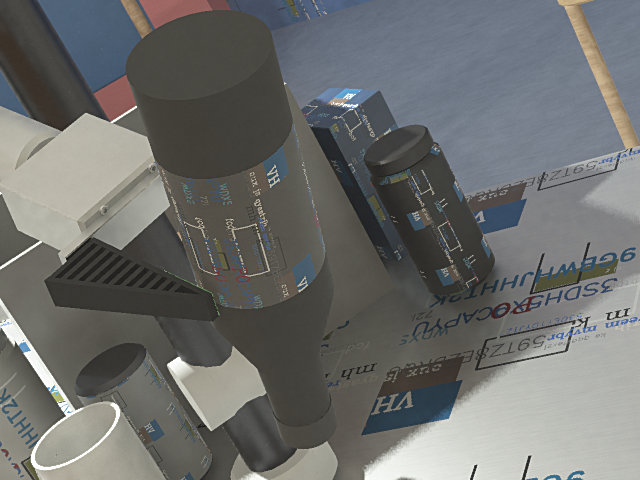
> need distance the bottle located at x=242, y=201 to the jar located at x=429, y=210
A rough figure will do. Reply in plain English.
Best guess: 63 centimeters.
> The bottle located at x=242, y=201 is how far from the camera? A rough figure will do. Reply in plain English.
Roughly 58 centimeters from the viewpoint.
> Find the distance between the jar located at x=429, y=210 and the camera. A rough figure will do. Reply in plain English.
I'd estimate 120 centimeters.
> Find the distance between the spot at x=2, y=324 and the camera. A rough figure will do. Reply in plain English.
About 170 centimeters.
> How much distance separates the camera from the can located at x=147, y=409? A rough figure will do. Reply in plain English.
114 centimeters.
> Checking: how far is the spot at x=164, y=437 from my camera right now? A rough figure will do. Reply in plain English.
Approximately 115 centimeters.
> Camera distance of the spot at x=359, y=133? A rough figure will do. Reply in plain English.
Its depth is about 131 centimeters.
